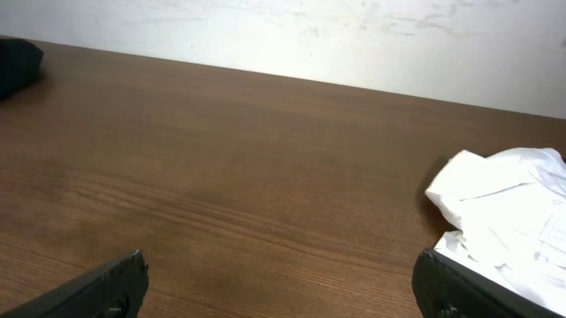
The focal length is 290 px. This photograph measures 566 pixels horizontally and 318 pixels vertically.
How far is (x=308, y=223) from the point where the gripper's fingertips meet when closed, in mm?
220

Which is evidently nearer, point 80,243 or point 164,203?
point 80,243

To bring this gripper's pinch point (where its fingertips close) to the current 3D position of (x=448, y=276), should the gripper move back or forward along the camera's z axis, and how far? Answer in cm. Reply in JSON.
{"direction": "back", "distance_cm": 1.9}

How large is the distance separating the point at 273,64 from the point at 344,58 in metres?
0.151

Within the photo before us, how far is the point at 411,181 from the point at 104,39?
28.56 inches

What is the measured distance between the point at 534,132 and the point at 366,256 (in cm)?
44.9

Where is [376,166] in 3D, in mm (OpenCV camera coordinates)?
(133, 12, 397)

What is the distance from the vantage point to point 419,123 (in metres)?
0.501

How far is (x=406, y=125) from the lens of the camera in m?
0.493

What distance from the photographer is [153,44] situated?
0.652 m

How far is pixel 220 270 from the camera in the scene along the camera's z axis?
0.854 feet

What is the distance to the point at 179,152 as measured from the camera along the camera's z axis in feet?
1.302

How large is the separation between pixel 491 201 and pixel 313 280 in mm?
212

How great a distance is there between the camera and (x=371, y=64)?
22.91 inches

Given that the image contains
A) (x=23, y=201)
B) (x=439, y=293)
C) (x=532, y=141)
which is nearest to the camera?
(x=439, y=293)

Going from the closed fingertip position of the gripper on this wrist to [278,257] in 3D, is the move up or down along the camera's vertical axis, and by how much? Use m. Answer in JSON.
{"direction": "down", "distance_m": 0.061}

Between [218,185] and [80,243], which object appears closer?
[80,243]

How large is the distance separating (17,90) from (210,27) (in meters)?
0.371

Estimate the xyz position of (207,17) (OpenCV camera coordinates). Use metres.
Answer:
(-0.152, -0.292, 0.592)

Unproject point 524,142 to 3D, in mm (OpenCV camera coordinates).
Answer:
(409, -26, 475)

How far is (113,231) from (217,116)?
9.79 inches

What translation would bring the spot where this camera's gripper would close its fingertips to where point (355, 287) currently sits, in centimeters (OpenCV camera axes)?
(6.7, 8.1, 16.0)

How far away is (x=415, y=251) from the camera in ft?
0.952

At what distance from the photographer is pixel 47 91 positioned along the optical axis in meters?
0.516

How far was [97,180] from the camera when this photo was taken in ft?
1.128

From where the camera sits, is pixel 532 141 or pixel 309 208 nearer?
pixel 309 208

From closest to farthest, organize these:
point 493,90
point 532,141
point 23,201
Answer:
1. point 23,201
2. point 532,141
3. point 493,90
